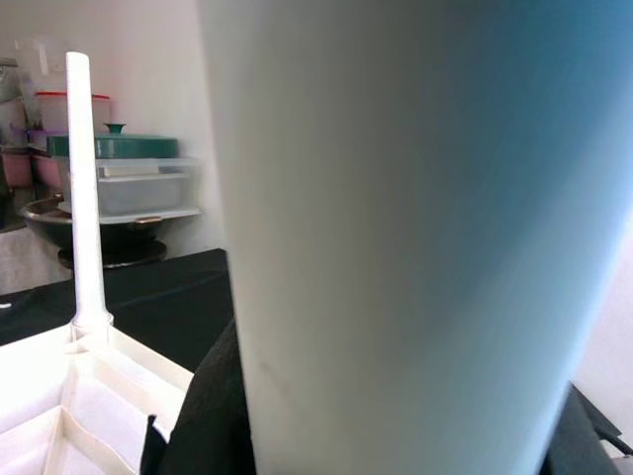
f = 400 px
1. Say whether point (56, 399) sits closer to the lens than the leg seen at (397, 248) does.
Nope.
